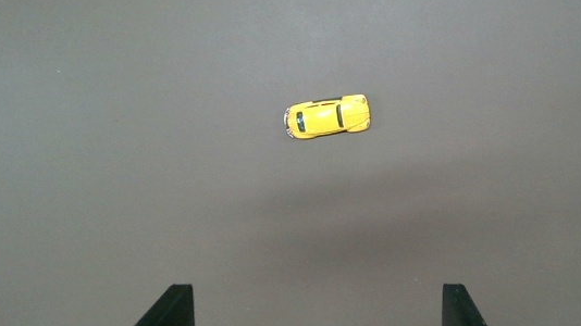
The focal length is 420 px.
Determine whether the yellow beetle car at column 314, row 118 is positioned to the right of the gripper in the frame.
no
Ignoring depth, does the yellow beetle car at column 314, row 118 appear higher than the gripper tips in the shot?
yes
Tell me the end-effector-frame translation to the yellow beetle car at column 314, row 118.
1.2 inches left / 1.8 inches up / 14.7 inches forward
